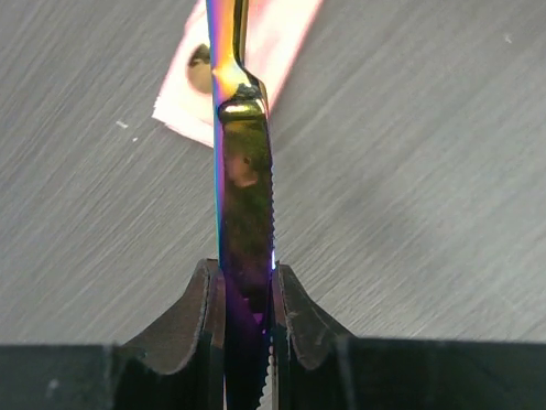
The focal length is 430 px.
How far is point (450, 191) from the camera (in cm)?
26.7
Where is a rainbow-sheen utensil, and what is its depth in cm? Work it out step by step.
Pixel: (241, 138)
Opposite edges: (216, 200), (272, 197)
Span in the image = sqrt((272 - 216)^2 + (200 - 197)^2) = 56 px
Physical span ≈ 1.8 cm
Distance = focal length * physical span / span in the image = 430 * 1.8 / 56 = 13.8 cm
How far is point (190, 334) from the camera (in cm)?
8.4
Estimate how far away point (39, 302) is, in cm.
37.2
